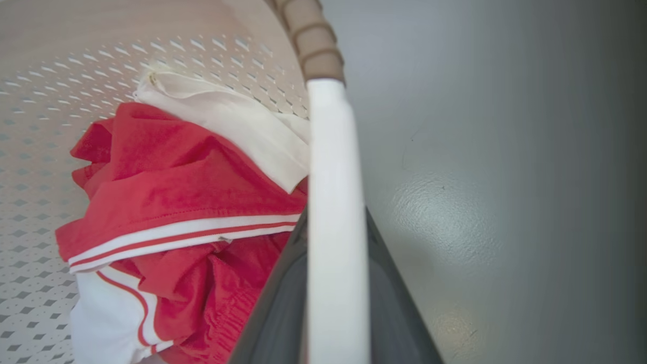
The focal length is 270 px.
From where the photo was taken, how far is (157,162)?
0.162 meters

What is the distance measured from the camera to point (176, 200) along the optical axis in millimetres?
151

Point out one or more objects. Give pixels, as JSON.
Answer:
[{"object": "handle", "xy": [332, 206]}]

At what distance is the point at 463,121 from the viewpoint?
0.211m

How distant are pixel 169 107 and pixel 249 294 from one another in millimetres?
129

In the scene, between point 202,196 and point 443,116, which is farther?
point 443,116

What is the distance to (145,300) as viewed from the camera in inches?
6.27

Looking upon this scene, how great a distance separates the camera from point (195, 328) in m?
0.152

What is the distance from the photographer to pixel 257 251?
0.167m

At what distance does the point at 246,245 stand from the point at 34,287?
183mm

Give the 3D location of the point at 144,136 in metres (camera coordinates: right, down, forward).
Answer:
(-0.111, -0.028, 0.162)

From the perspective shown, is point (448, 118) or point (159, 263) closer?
point (159, 263)

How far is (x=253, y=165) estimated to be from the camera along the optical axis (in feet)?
0.566

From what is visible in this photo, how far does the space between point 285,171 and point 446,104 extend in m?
0.142

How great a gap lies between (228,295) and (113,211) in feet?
0.275

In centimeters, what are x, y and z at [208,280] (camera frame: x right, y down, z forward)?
(-6.9, 5.9, 15.7)

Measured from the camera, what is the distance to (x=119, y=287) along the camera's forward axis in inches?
6.35
